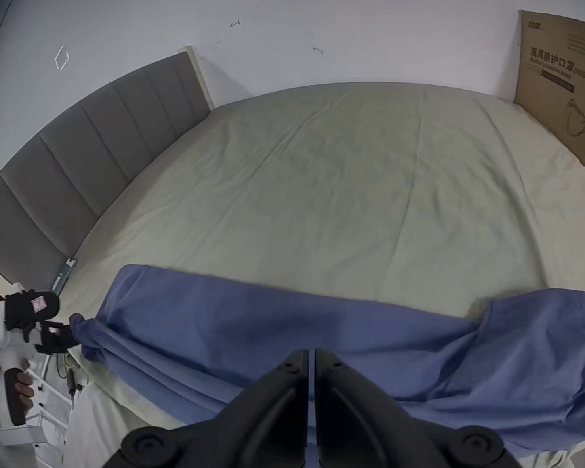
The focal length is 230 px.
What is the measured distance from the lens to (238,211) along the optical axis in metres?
0.36

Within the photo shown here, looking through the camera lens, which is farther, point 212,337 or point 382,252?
point 382,252

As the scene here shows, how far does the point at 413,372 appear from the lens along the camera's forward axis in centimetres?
14.8

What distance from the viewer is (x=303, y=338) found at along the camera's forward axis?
198 mm

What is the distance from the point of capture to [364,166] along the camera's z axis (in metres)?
0.36

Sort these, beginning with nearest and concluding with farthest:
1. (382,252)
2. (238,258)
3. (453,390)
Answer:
(453,390) → (382,252) → (238,258)

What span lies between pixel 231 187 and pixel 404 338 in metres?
0.37

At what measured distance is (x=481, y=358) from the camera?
0.415 ft

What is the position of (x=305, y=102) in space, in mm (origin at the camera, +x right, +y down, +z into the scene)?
(37, -443, 698)

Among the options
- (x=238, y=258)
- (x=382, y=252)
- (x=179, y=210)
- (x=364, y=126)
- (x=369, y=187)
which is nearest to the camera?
(x=382, y=252)

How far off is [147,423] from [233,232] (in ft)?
0.92

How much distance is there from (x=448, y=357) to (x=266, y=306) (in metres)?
0.18

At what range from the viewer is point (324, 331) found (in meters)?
0.20

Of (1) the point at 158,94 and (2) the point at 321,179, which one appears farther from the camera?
(1) the point at 158,94

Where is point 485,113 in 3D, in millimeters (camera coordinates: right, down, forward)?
(577, -396, 477)

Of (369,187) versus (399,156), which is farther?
(399,156)

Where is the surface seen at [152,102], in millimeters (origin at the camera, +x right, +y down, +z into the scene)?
(-542, -518, 696)

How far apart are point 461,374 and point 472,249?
0.15 meters

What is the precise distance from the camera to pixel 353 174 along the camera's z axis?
35.4 cm

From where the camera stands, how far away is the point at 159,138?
0.76 m

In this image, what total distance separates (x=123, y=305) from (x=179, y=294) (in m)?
0.11

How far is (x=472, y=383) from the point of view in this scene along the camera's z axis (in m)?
0.11

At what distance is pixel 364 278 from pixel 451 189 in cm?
20.9
